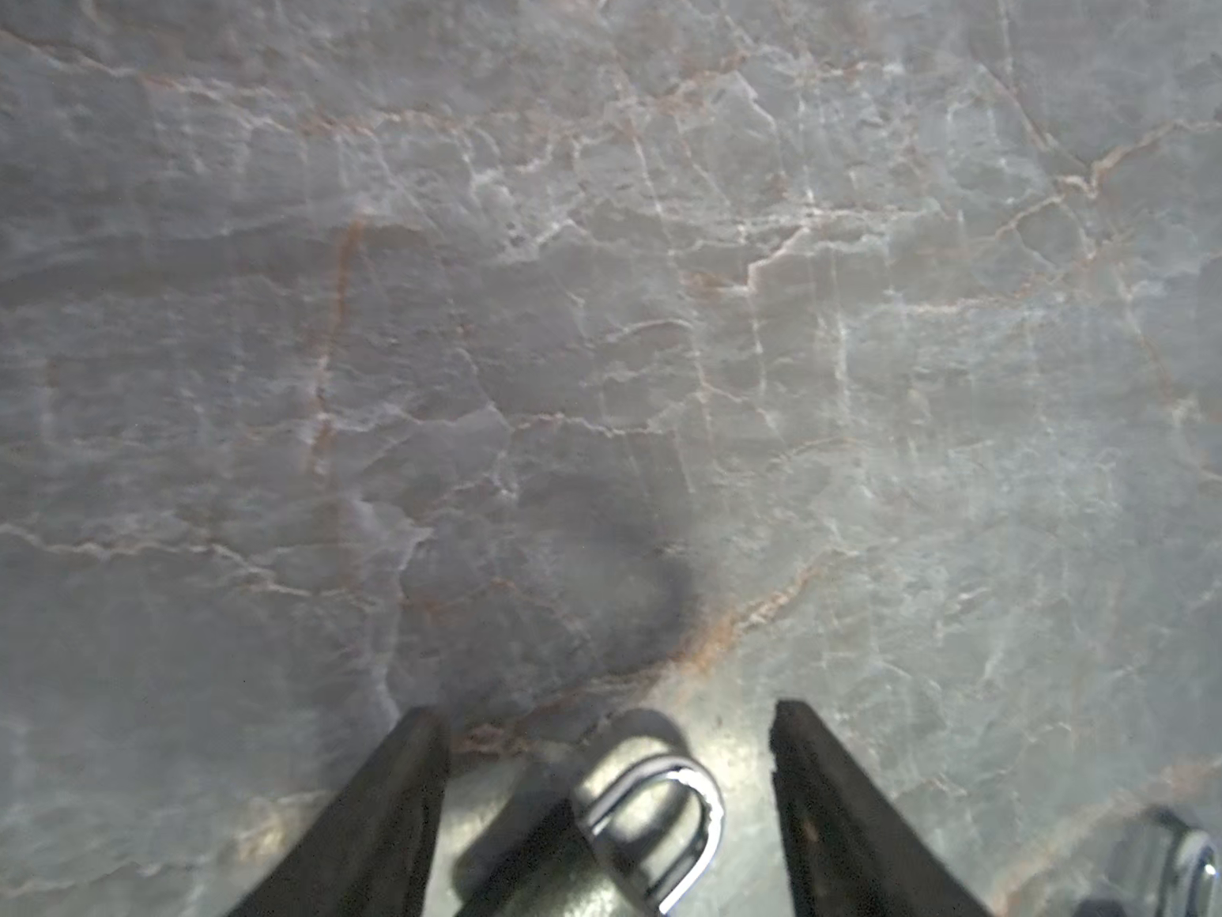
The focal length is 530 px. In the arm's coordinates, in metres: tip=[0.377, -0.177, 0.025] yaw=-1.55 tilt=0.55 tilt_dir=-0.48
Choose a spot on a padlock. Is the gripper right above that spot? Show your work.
Padlock: at (561, 875)
Spot straight below the gripper: (577, 709)
Offset right in the picture: about -0.005 m
Offset up in the picture: about -0.024 m
Picture right, in the arm's axes = (cos(yaw), sin(yaw)) = (cos(-1.55), sin(-1.55)) = (0.021, -1.000)
Picture up, in the arm's axes = (-sin(yaw), cos(yaw)) = (1.000, 0.021)
Move = offset right * picture right + offset up * picture up = -0.005 * (0.021, -1.000) + (-0.024) * (1.000, 0.021) = (-0.024, 0.004) m
New position = tip + move = (0.377, -0.177) + (-0.024, 0.004) = (0.353, -0.173) m
Length of the move = sqrt((-0.024)^2 + 0.004^2) = 0.024 m
Lined up (within 0.02 m)? 0.024 >= 0.02, so no
